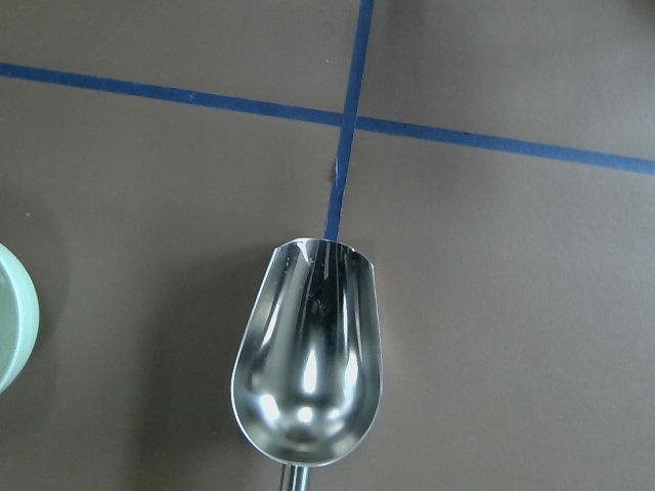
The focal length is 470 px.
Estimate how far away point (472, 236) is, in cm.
34.7
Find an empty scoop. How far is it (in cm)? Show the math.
Location: (307, 358)
Endpoints: (283, 463), (346, 246)
Size in the image = √((346 − 283)² + (463 − 246)²) = 226 px
Actual size ≈ 14.9 cm
Distance from the camera = focal length × actual size ÷ size in the image = 470 × 14.9 ÷ 226 = 31.0 cm
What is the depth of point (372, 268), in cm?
34.3
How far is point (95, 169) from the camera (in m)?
0.352
